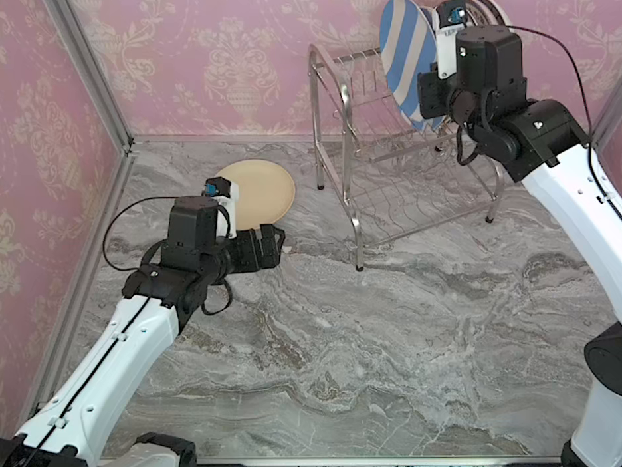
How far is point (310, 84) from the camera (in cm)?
90.2
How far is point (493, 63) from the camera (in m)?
0.516
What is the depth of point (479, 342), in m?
0.909
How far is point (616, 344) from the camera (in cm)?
48.8
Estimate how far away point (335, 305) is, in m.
0.952
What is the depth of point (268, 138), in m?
1.272
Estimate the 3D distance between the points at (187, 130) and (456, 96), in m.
0.840
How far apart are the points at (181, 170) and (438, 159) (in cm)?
61.7
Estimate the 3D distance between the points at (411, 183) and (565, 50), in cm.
60.6
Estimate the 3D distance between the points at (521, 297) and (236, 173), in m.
0.671
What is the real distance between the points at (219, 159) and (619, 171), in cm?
96.8
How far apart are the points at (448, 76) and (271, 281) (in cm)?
55.4
